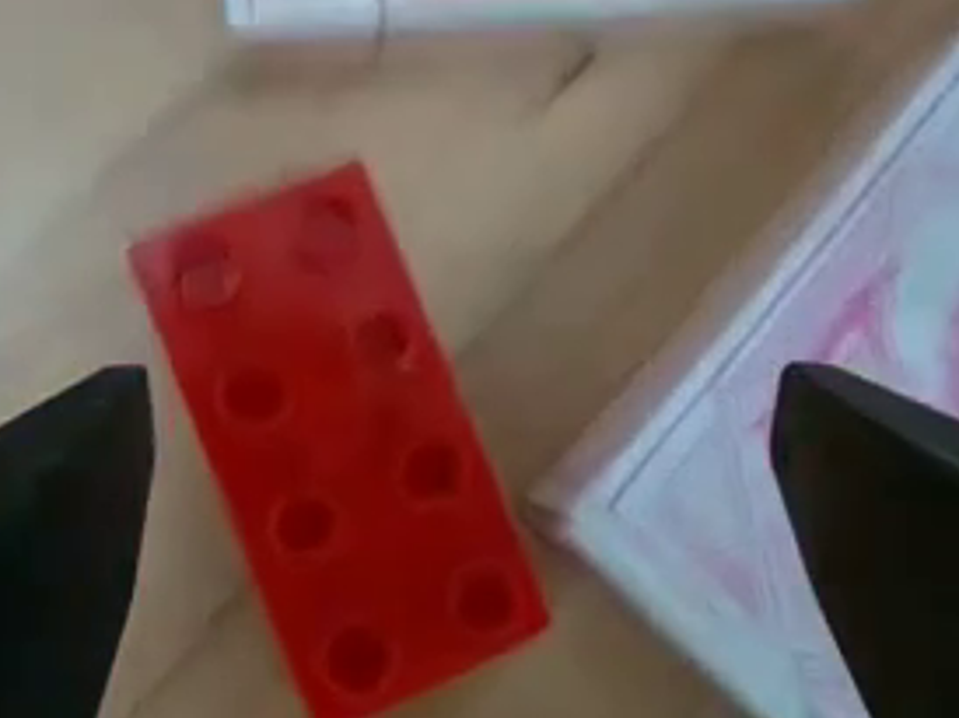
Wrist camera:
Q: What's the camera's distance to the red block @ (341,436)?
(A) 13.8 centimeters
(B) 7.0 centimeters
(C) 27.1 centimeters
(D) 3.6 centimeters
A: (A)
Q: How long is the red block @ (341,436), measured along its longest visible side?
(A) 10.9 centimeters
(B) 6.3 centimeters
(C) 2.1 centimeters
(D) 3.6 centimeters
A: (B)
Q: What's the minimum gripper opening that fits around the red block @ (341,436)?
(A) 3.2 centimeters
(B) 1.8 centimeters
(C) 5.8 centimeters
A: (A)
